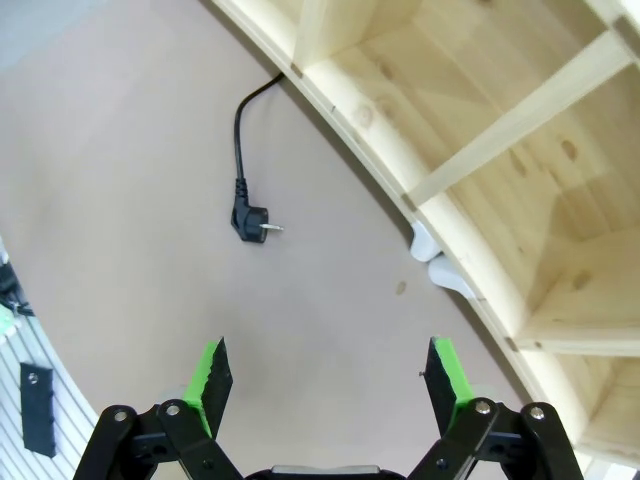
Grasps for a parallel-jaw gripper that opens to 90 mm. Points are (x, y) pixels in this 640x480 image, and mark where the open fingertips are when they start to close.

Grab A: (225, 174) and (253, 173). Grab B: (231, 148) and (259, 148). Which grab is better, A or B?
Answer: A

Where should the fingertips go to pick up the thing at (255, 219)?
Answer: [[226, 182], [255, 181]]

